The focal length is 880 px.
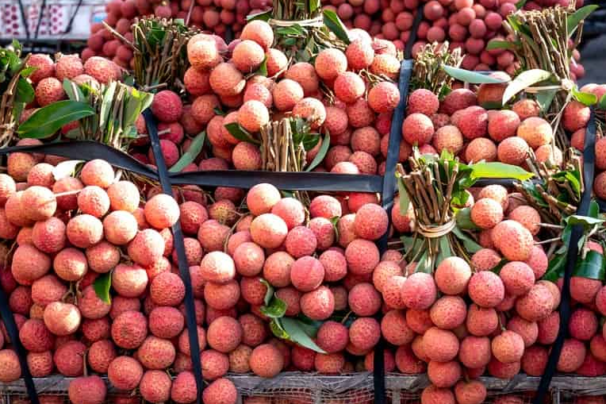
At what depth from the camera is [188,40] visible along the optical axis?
199cm

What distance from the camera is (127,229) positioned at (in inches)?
62.7

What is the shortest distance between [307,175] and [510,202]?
406mm

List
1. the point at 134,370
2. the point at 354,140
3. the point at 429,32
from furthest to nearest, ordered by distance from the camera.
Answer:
the point at 429,32 > the point at 354,140 > the point at 134,370

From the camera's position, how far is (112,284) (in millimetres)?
1644

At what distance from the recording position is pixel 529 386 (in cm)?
163

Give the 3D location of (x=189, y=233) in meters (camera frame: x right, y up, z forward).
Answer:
(-0.23, -0.06, 1.78)

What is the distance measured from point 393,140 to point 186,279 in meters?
0.54

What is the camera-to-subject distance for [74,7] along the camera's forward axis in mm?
5663

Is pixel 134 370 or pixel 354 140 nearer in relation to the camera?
pixel 134 370

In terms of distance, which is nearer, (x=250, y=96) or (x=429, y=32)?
(x=250, y=96)

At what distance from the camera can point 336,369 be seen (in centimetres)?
166

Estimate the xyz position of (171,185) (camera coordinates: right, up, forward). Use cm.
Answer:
(-27, 3, 181)

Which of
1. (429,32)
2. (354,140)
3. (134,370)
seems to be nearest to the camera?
(134,370)

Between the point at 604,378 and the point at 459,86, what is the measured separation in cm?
93

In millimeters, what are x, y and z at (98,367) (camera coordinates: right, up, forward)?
(-383, -311, 1637)

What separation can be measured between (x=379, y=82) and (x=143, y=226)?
62 cm

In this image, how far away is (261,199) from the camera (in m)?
1.71

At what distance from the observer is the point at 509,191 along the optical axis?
1.81 m

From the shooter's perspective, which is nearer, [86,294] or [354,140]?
[86,294]

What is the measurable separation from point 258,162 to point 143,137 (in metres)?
0.26

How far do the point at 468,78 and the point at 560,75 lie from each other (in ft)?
0.73

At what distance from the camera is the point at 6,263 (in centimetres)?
170
